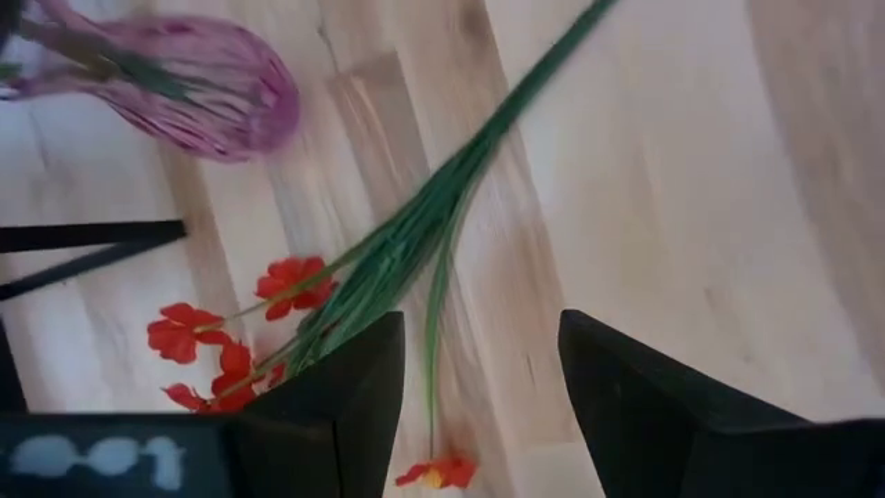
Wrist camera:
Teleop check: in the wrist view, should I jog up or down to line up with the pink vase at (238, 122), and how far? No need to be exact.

Up 4 cm

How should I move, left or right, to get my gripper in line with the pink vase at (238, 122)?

Left

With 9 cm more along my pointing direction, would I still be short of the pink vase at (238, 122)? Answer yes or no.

Yes

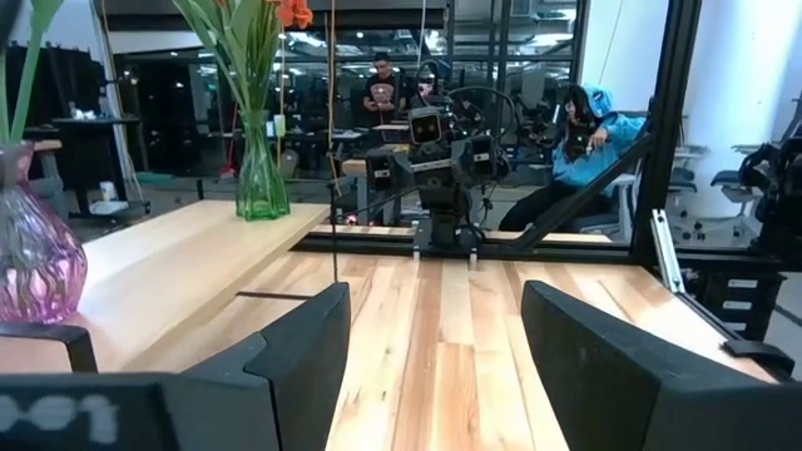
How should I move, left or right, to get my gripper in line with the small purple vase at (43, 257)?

Left

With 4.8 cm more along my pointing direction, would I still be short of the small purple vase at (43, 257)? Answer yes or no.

Yes

